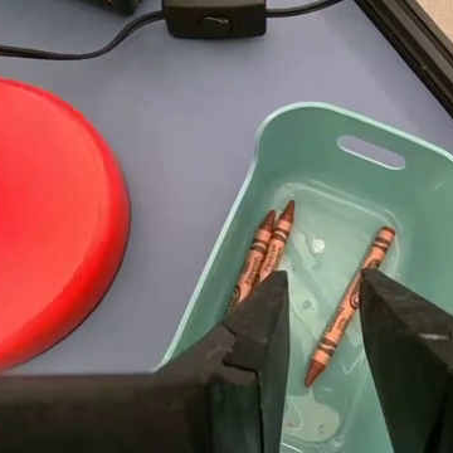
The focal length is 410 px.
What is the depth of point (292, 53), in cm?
26.0
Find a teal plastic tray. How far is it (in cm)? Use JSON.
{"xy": [355, 194], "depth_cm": 22.5}
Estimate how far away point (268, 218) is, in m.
0.22
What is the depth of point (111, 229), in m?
0.19
